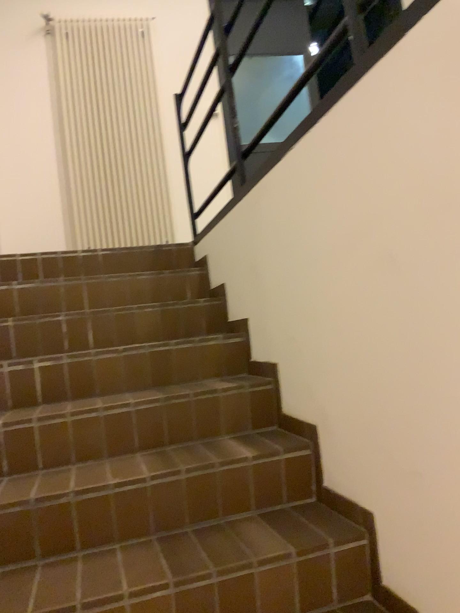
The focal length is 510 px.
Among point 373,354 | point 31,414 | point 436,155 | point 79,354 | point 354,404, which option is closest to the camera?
point 436,155

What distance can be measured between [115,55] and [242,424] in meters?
3.46

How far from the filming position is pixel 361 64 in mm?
1251

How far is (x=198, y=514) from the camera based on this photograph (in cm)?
152

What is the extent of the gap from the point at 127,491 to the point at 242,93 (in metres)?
3.96

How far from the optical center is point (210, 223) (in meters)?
2.76

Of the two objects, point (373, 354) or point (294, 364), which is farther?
point (294, 364)

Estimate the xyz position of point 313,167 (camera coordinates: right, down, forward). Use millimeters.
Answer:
(249, -388, 1498)

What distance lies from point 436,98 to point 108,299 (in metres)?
1.87

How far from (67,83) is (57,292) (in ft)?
7.70

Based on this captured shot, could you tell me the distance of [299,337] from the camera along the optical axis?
1703 mm

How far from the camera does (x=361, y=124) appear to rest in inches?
48.9

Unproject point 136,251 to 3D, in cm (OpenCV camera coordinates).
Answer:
(-53, -28, 291)

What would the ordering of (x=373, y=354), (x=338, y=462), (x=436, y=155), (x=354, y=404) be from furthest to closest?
(x=338, y=462) > (x=354, y=404) > (x=373, y=354) > (x=436, y=155)

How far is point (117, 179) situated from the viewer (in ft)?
13.3

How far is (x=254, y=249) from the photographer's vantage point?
2.07 m

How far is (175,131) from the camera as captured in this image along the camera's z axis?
13.6 feet

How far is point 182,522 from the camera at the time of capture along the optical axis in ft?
4.95

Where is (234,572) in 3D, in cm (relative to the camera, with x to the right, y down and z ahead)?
(1, 67, 125)

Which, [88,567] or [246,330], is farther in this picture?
[246,330]

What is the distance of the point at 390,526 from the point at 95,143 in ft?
11.9

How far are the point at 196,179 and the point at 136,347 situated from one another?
224 cm

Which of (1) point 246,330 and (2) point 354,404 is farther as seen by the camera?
(1) point 246,330
